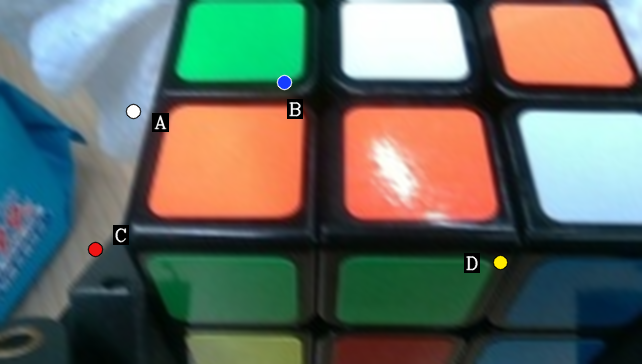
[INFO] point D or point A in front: point D
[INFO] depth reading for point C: 18.6 cm
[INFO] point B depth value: 6.7 cm
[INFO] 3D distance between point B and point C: 14.1 cm
